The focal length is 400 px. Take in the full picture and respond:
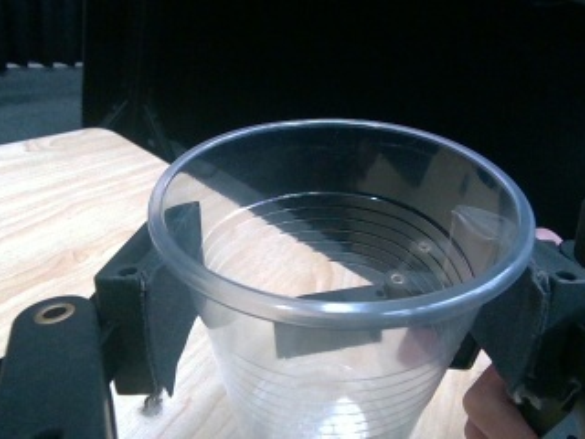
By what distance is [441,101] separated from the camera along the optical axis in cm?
82.7

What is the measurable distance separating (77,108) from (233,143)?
6.804ft

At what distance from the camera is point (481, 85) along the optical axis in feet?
2.543

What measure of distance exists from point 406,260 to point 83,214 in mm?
340

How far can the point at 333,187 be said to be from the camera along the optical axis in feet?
0.440

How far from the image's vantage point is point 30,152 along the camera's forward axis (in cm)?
42.8

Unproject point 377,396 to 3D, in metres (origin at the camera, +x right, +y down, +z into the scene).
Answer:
(0.016, 0.034, 0.077)

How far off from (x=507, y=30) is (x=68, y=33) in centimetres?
221.7

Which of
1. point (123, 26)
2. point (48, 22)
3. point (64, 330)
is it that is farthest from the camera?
point (48, 22)

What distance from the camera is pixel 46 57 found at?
208.3cm

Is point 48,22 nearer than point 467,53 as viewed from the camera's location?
No

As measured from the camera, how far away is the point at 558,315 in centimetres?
7.5

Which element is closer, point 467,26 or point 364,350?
point 364,350

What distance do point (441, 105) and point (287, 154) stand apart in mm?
798

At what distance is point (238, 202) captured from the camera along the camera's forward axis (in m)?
0.119

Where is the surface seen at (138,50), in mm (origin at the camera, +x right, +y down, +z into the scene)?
(-498, -545, 1268)

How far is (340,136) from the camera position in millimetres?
124
